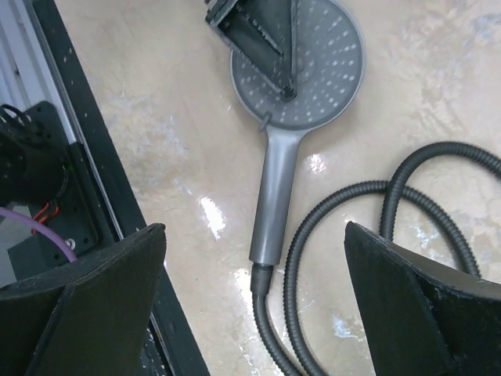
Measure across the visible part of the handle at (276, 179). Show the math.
Actual size ≈ 13.3 cm
Opposite edges: (262, 264), (285, 130)
Apparent size = √((285 - 262)² + (264 - 130)²) = 136 px
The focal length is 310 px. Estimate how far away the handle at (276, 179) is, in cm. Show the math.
Depth = focal length × actual size / apparent size = 310 × 13.3 / 136 = 30.3 cm
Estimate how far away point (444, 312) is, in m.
0.070
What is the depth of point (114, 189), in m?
0.363
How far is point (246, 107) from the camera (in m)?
0.306
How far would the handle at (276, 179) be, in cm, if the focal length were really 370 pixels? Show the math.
Depth = focal length × actual size / apparent size = 370 × 13.3 / 136 = 36.2 cm
